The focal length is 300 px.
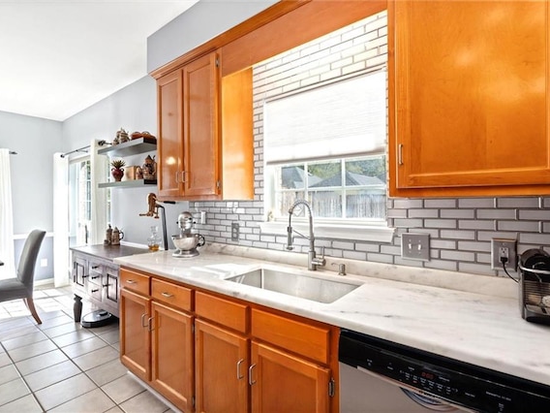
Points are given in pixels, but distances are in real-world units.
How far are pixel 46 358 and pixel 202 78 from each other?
8.99ft

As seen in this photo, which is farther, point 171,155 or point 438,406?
point 171,155

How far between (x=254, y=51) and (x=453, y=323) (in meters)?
1.80

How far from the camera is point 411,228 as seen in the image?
156cm

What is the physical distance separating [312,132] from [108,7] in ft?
6.00

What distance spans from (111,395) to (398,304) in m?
2.12

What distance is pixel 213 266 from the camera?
78.8 inches

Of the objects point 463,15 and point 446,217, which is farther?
point 446,217

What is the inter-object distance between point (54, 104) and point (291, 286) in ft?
15.1

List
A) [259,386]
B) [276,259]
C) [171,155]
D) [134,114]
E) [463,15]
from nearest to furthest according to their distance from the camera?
[463,15]
[259,386]
[276,259]
[171,155]
[134,114]

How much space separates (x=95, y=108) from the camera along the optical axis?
450 cm

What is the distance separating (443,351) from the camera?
88 cm

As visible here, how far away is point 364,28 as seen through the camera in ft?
5.63

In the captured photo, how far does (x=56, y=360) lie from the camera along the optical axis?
8.80 ft

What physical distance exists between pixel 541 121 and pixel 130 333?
2602 mm

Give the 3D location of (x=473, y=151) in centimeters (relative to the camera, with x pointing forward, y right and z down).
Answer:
(109, 74, -20)

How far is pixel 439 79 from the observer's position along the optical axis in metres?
1.16

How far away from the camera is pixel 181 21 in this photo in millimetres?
2371

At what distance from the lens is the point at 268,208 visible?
2.30 metres

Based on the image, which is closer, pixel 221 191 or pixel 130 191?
pixel 221 191

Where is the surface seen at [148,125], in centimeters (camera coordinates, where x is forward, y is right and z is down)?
(346, -141, -91)

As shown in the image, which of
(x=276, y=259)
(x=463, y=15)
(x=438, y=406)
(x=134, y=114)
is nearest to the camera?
(x=438, y=406)

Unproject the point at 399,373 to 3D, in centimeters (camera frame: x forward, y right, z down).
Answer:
(95, 40, 53)
